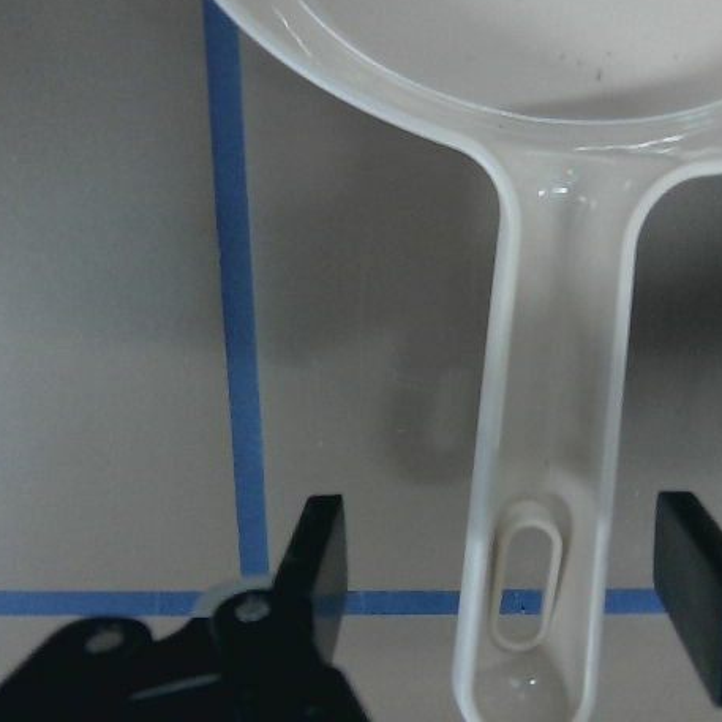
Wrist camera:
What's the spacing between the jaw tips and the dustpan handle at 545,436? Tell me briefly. From the fingertips, the distance to the dustpan handle at 545,436 comes to 24 mm.
